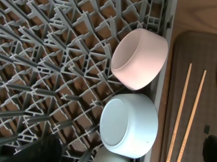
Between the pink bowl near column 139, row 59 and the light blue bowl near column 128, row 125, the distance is 11 cm.
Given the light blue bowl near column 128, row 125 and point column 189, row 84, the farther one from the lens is point column 189, row 84.
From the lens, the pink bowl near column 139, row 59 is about 27 cm away.
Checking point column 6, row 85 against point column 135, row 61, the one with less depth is point column 135, row 61.
